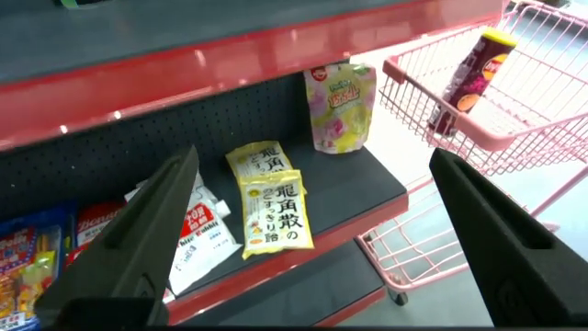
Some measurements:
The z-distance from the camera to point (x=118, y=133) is 0.569 m.
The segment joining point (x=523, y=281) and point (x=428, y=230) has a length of 1.239 m.
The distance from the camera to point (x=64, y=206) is 0.595 m.
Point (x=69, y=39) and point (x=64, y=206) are 0.474 m apart.
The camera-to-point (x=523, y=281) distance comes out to 0.075 m.
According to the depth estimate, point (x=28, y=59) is 0.226 m from the camera.
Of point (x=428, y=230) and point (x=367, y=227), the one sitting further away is point (x=428, y=230).
